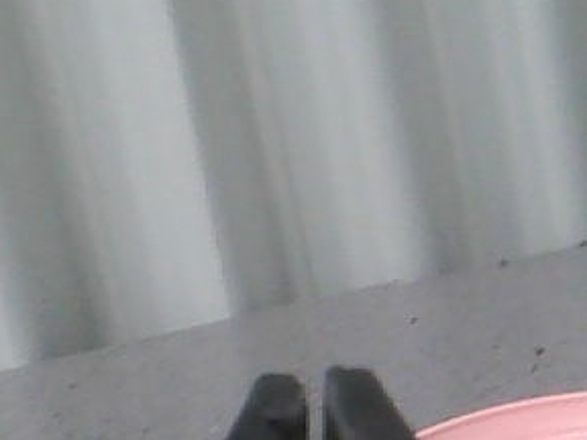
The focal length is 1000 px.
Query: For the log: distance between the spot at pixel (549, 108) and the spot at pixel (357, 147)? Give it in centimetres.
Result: approximately 14.7 cm
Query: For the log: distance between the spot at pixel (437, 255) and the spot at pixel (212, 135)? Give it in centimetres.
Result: approximately 19.3 cm
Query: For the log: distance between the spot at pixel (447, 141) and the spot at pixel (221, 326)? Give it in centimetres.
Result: approximately 21.6 cm
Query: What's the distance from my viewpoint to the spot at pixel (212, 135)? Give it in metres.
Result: approximately 0.724 m
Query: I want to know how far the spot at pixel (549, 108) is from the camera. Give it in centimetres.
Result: approximately 74.8 cm
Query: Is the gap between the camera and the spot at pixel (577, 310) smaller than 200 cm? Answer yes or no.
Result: yes
